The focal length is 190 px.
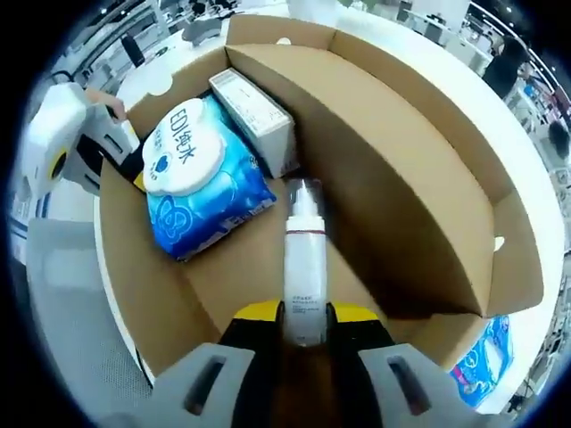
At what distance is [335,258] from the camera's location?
14.5 cm

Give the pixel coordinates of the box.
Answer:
[401,196]

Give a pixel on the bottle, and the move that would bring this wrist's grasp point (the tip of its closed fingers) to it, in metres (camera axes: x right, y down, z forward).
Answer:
[303,259], offset (-0.009, -0.028, -0.006)

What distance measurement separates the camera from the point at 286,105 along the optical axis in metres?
0.108

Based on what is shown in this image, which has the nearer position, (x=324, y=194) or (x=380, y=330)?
(x=380, y=330)

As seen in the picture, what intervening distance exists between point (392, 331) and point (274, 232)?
0.121m

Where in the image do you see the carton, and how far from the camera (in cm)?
(254, 111), 11.1 cm

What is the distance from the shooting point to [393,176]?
72 millimetres

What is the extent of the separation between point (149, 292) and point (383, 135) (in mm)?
165

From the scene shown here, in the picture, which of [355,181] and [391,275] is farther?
[391,275]

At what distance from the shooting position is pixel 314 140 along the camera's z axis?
0.110 m

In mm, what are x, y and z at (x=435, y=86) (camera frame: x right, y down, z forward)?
(139, -135, 119)

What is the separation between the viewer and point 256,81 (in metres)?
0.119

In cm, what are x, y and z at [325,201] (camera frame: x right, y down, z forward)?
(2.1, -1.4, 15.5)

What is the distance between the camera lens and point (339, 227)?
0.151 metres

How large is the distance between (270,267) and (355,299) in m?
0.072

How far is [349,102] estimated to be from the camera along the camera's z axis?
0.296ft

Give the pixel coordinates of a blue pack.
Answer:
(482,370)

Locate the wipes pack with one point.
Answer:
(202, 179)

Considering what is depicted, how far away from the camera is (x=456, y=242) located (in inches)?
2.39

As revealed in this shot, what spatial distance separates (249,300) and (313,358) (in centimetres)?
7.2

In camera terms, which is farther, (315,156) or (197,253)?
(197,253)
